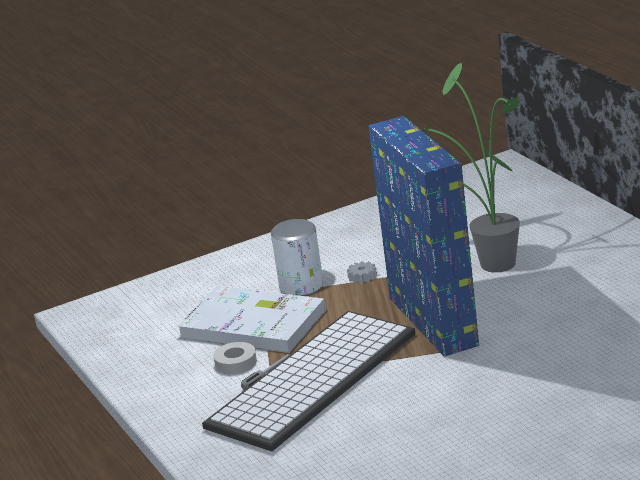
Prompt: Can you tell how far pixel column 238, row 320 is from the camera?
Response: approximately 2.72 meters

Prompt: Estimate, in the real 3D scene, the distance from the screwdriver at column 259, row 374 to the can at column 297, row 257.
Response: approximately 0.27 meters

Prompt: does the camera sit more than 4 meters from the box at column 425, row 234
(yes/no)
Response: no

